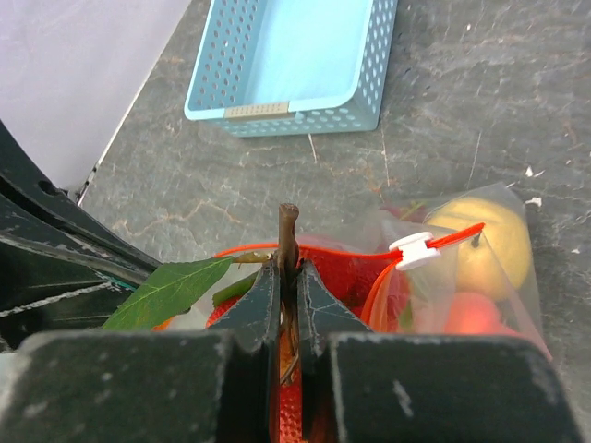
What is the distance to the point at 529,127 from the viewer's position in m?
0.298

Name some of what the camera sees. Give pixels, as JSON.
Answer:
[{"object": "white slider", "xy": [411, 249]}]

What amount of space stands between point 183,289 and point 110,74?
25.78 inches

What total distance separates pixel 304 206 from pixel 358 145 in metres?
0.086

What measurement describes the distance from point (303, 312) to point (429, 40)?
1.202 feet

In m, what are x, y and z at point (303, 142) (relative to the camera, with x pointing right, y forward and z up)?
(0.009, 0.414, 0.092)

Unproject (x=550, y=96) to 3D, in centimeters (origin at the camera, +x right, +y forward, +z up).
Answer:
(21.1, 29.5, 10.4)

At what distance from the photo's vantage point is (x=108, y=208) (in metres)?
0.588

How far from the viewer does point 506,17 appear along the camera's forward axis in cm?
32.8

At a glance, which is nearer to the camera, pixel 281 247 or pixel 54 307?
pixel 281 247

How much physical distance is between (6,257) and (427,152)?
1.045 ft

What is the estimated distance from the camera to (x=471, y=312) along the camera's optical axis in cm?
24.5

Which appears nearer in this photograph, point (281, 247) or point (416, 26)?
point (281, 247)

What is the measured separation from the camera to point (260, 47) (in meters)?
0.481

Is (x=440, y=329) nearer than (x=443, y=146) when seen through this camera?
Yes

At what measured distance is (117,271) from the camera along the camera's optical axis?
0.152 m

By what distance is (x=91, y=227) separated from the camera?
158 mm

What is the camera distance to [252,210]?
1.411ft
